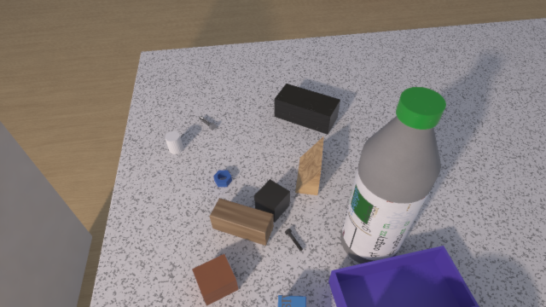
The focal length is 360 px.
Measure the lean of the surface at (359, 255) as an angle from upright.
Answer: Roughly 0°.
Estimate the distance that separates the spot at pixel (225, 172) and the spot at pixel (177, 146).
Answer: Roughly 79 mm.
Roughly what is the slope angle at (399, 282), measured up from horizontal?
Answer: Roughly 0°.
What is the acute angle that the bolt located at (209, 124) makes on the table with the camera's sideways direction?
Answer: Roughly 44°.
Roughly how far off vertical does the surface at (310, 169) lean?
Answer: Roughly 31°.
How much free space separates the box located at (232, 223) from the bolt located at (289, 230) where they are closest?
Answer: Roughly 14 mm.
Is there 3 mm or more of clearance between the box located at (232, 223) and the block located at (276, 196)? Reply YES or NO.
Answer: YES.
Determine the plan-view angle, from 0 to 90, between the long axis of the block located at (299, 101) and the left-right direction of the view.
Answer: Roughly 27°.
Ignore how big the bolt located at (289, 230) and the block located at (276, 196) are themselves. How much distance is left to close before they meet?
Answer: Roughly 18 mm.
